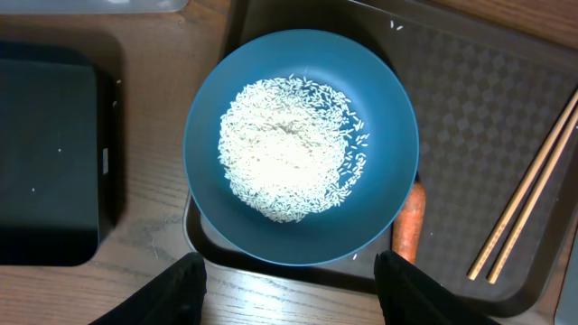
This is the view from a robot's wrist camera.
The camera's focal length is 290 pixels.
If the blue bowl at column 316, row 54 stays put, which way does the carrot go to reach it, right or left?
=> left
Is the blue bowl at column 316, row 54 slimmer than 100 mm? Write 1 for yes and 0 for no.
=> 0
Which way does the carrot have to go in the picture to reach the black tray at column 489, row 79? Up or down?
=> up
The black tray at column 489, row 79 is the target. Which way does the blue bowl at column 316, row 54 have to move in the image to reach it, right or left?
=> right
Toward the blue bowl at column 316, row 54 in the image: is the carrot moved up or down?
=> up
